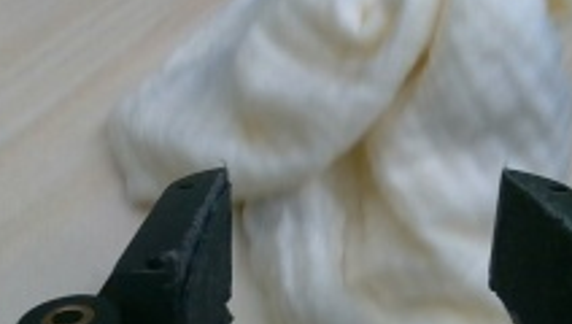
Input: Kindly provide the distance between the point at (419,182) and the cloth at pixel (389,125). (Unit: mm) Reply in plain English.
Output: From the point at (419,182) to the cloth at pixel (389,125) it is 15 mm.
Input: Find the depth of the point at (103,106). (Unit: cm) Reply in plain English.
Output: The point at (103,106) has a depth from the camera of 18.7 cm.
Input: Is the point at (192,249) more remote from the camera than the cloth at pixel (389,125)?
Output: no
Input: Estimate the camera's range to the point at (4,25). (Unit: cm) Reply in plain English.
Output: Looking through the camera, the point at (4,25) is about 20.2 cm away.
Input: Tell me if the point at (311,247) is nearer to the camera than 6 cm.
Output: no
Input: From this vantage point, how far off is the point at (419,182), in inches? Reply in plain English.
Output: The point at (419,182) sits 5.4 in from the camera.
